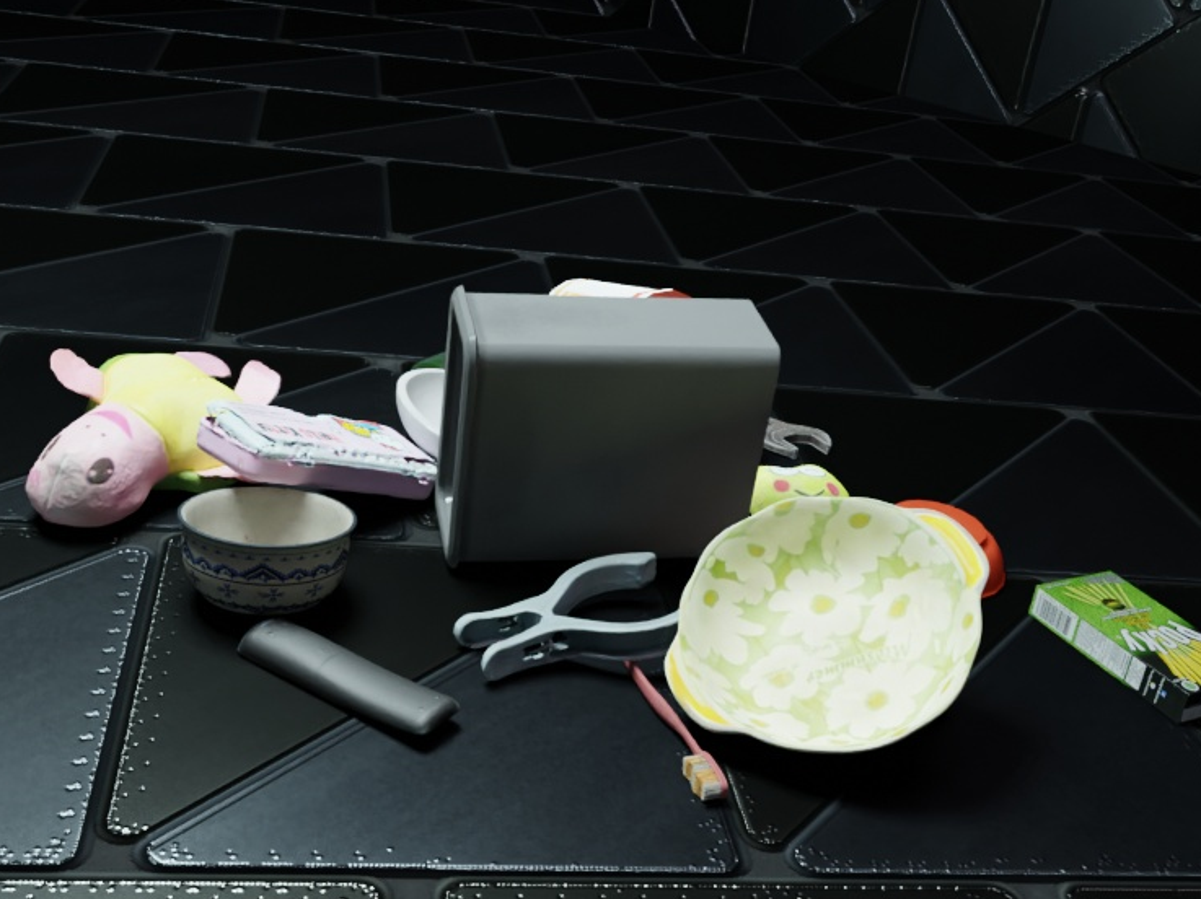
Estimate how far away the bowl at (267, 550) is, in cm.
99.4
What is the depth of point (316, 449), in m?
1.077
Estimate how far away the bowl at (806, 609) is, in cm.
96.3
